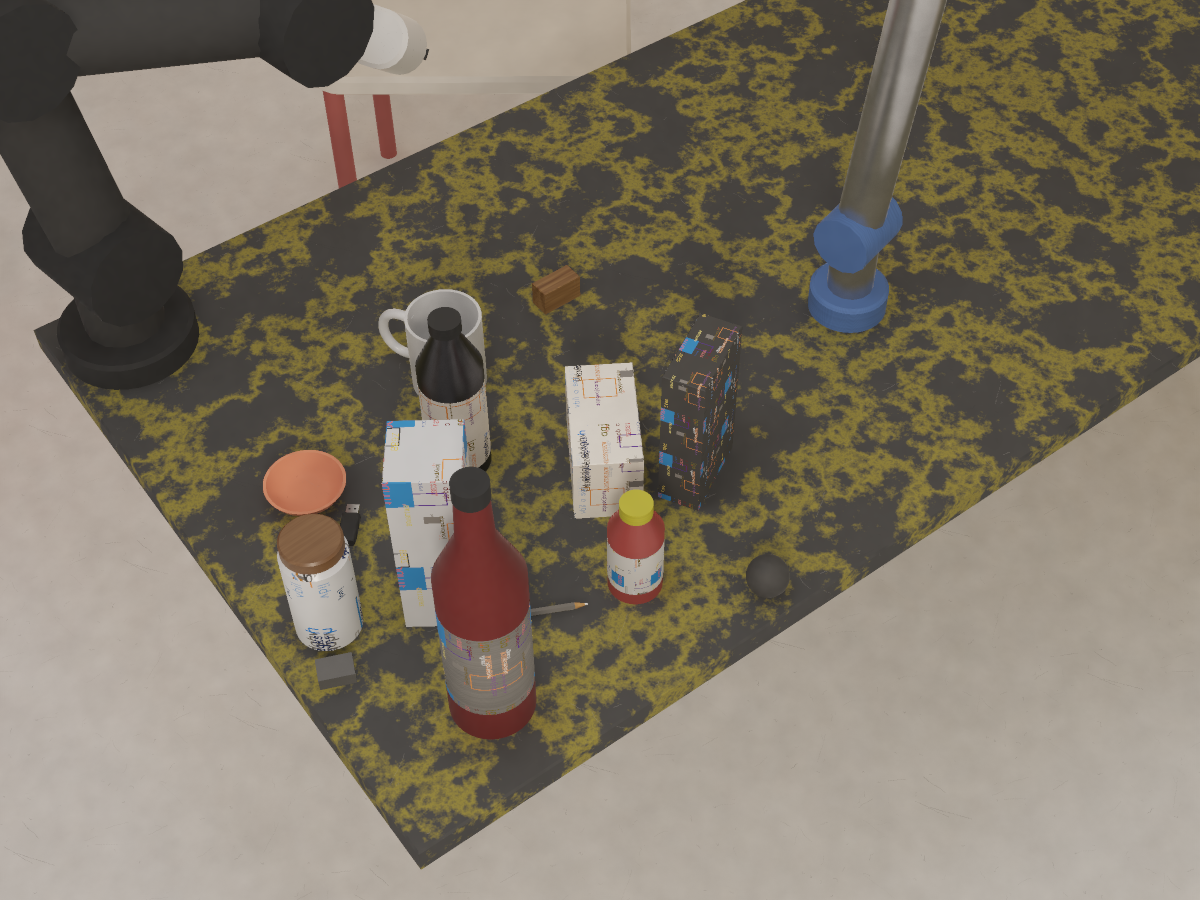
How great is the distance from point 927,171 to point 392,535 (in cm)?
83.6

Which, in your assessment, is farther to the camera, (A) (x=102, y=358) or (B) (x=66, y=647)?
(B) (x=66, y=647)

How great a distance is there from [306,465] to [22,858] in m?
0.76

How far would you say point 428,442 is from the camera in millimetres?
1362

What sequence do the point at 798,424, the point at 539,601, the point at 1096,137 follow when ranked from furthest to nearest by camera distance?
the point at 1096,137
the point at 798,424
the point at 539,601

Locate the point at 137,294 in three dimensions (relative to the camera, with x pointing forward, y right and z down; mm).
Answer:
(1609, -448, -151)

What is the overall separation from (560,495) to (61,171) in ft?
1.77

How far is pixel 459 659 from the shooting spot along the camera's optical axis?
4.367 feet

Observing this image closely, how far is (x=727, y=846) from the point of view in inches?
79.30

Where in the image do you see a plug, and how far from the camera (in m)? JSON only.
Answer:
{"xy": [351, 523], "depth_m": 1.556}

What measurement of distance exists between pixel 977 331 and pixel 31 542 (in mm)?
1350

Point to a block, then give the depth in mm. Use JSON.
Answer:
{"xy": [335, 671], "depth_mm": 1446}

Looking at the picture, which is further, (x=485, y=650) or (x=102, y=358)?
(x=102, y=358)

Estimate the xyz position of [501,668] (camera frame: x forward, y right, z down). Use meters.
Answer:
(1.337, -0.079, 0.176)

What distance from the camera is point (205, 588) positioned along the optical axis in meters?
2.27

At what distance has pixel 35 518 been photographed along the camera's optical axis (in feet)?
7.70

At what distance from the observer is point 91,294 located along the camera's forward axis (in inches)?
61.59

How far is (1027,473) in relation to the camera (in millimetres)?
2388

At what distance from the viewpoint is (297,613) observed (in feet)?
4.71
